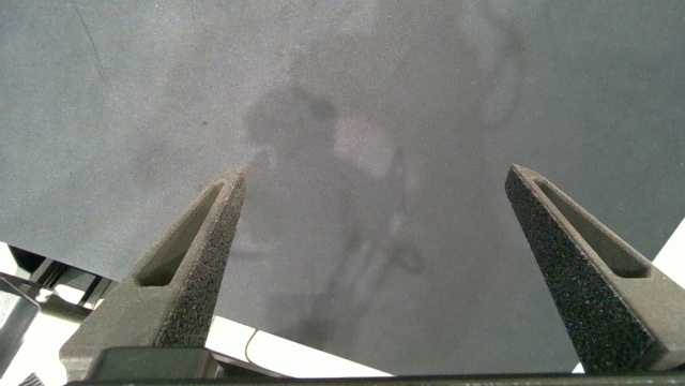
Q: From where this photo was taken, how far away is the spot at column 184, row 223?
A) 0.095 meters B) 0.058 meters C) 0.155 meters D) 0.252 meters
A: A) 0.095 meters
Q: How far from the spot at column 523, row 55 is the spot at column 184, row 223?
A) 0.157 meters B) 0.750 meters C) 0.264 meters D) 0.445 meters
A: C) 0.264 meters
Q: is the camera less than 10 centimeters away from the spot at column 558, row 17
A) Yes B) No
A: B) No
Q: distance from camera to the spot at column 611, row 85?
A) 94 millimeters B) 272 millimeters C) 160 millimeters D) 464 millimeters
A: B) 272 millimeters
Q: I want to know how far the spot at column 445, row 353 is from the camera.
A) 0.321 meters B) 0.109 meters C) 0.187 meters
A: A) 0.321 meters
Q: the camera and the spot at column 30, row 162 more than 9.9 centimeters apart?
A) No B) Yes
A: B) Yes
